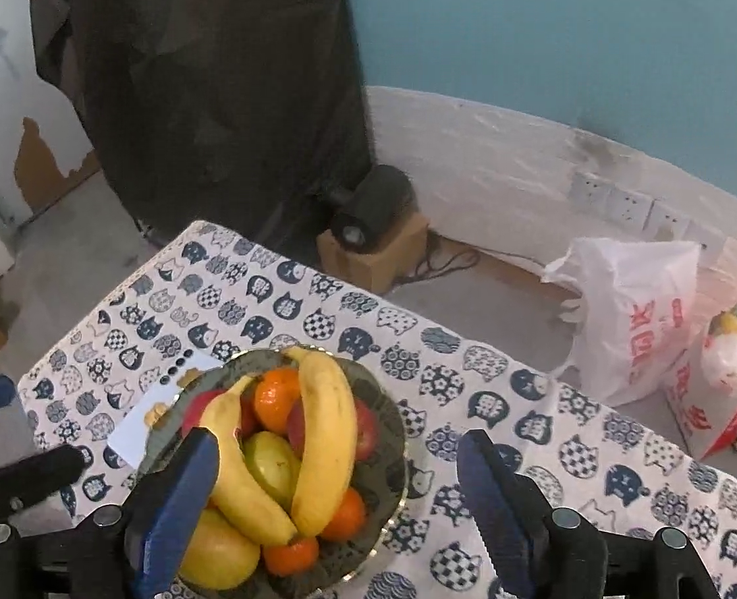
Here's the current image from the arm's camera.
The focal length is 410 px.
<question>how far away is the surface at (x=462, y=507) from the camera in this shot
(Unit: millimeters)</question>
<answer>285 millimetres</answer>
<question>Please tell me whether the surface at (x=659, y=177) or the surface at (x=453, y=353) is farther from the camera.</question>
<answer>The surface at (x=659, y=177)</answer>
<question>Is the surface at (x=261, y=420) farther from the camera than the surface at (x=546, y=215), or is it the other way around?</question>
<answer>The surface at (x=546, y=215)</answer>
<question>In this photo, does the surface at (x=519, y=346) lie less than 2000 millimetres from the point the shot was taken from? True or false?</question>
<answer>True</answer>
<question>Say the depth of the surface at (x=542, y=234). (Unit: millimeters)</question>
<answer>849 millimetres</answer>
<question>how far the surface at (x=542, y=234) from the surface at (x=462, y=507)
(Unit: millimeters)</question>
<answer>718 millimetres</answer>
